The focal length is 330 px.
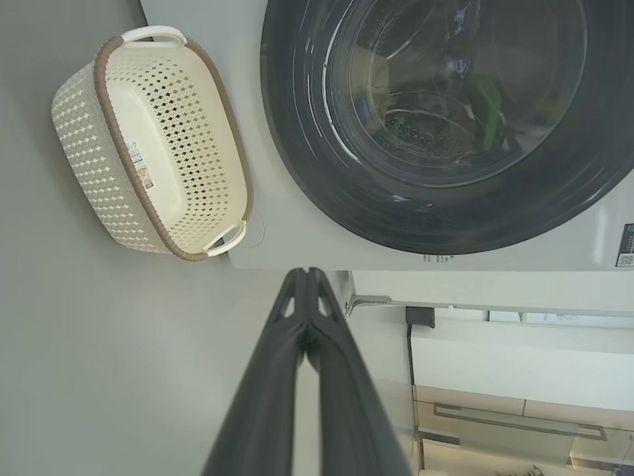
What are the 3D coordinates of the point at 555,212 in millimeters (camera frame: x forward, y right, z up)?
(398, 292, 31)

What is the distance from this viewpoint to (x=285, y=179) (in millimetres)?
536

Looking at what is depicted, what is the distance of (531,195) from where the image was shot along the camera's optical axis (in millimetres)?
406

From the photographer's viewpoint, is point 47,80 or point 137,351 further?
point 137,351

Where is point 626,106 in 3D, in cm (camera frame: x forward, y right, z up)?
(33.0, 32.5, 13.8)

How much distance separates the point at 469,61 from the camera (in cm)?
41.2

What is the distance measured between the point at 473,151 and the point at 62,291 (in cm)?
56.6

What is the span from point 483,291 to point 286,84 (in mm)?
1126

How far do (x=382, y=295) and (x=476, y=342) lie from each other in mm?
2633

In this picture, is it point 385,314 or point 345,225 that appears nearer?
point 345,225

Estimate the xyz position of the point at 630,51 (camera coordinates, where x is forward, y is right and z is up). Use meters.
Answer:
(0.312, 0.317, 0.188)

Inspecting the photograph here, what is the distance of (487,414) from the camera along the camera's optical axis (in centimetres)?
386.7

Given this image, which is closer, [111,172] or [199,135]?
[111,172]

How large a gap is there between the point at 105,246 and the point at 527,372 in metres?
4.11

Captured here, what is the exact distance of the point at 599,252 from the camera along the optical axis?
0.43 meters

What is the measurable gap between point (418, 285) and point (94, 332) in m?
1.14

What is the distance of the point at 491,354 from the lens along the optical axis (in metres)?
3.46

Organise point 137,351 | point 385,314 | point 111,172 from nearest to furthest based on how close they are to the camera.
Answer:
point 111,172 < point 137,351 < point 385,314

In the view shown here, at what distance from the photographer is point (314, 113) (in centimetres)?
44.8

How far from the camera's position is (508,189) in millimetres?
418

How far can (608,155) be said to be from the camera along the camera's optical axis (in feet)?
1.16

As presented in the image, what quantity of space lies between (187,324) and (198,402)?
6.12 inches

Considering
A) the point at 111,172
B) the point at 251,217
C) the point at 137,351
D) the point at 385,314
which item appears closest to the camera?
the point at 111,172
